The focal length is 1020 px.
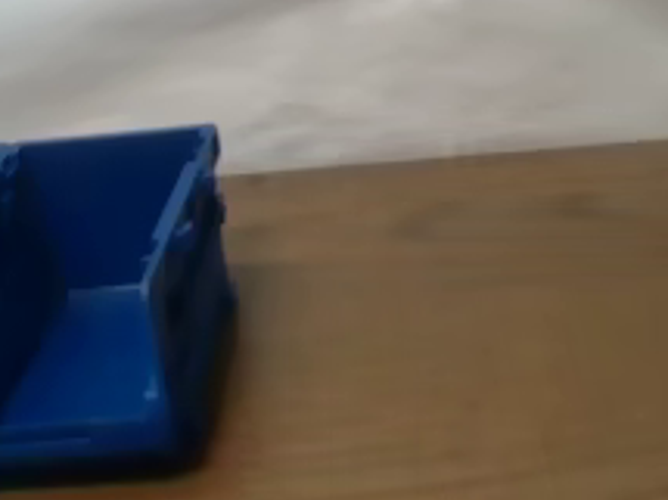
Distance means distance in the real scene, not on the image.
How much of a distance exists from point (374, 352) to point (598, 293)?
110mm

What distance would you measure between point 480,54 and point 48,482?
332 millimetres

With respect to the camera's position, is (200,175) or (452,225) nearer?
(200,175)

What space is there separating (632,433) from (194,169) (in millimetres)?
205

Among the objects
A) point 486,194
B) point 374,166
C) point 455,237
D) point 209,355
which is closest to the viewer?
point 209,355

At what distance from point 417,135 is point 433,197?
0.153 feet

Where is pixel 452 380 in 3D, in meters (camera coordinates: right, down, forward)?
(0.050, 0.055, 0.422)

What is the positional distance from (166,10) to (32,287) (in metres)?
0.18

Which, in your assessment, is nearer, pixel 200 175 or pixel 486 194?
pixel 200 175

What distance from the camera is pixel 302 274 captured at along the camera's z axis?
515 mm

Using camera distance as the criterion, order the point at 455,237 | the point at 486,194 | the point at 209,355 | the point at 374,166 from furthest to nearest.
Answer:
the point at 374,166
the point at 486,194
the point at 455,237
the point at 209,355

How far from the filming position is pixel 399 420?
40.3 centimetres

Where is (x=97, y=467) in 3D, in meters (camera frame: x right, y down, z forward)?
(-0.087, 0.081, 0.387)

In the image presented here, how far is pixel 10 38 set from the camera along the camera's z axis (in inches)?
22.95

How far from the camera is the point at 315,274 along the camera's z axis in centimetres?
51.4

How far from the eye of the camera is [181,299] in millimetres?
400

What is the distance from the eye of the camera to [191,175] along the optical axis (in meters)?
0.42

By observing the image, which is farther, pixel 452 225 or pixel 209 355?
pixel 452 225

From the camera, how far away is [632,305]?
0.46 m

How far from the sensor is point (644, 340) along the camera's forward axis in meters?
0.43

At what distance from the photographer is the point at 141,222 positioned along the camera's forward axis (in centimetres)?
50.1

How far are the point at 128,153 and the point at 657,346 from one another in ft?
0.83

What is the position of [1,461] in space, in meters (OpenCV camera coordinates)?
(-0.117, 0.075, 0.372)
